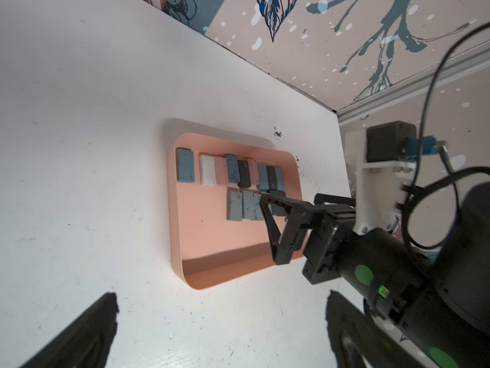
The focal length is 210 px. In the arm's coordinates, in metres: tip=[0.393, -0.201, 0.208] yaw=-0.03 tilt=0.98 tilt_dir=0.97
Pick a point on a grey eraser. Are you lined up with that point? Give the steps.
Grey eraser: pixel (235, 196)
Going straight down, the gripper lands at: (112, 273)
Offset right in the picture ~ 0.167 m
Offset up in the picture ~ 0.102 m
Picture right, in the arm's axes = (cos(yaw), sin(yaw)) = (cos(-0.03), sin(-0.03)) = (1.000, -0.030)
Picture up, in the arm's axes = (-sin(yaw), cos(yaw)) = (0.030, 1.000)
Move = offset right * picture right + offset up * picture up = 0.167 * (1.000, -0.030) + 0.102 * (0.030, 1.000) = (0.170, 0.097) m
Target = tip + move = (0.393, -0.201) + (0.170, 0.097) = (0.563, -0.104) m
Length of the move = sqrt(0.170**2 + 0.097**2) = 0.196 m
Lined up (within 0.02 m)? 0.196 >= 0.02, so no
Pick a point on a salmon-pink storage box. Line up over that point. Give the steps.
Salmon-pink storage box: pixel (220, 249)
Going straight down, the gripper lands at: (112, 273)
Offset right in the picture ~ 0.147 m
Offset up in the picture ~ 0.024 m
Picture right, in the arm's axes = (cos(yaw), sin(yaw)) = (cos(-0.03), sin(-0.03)) = (1.000, -0.030)
Picture up, in the arm's axes = (-sin(yaw), cos(yaw)) = (0.030, 1.000)
Move = offset right * picture right + offset up * picture up = 0.147 * (1.000, -0.030) + 0.024 * (0.030, 1.000) = (0.148, 0.020) m
Target = tip + move = (0.393, -0.201) + (0.148, 0.020) = (0.541, -0.181) m
Length of the move = sqrt(0.148**2 + 0.020**2) = 0.149 m
Already lined up (within 0.02 m)? 0.149 >= 0.02, so no
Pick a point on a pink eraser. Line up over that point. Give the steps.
Pink eraser: pixel (220, 160)
Going straight down, the gripper lands at: (112, 273)
Offset right in the picture ~ 0.137 m
Offset up in the picture ~ 0.155 m
Picture right, in the arm's axes = (cos(yaw), sin(yaw)) = (cos(-0.03), sin(-0.03)) = (1.000, -0.030)
Picture up, in the arm's axes = (-sin(yaw), cos(yaw)) = (0.030, 1.000)
Move = offset right * picture right + offset up * picture up = 0.137 * (1.000, -0.030) + 0.155 * (0.030, 1.000) = (0.142, 0.151) m
Target = tip + move = (0.393, -0.201) + (0.142, 0.151) = (0.535, -0.050) m
Length of the move = sqrt(0.142**2 + 0.151**2) = 0.207 m
Already lined up (within 0.02 m)? 0.207 >= 0.02, so no
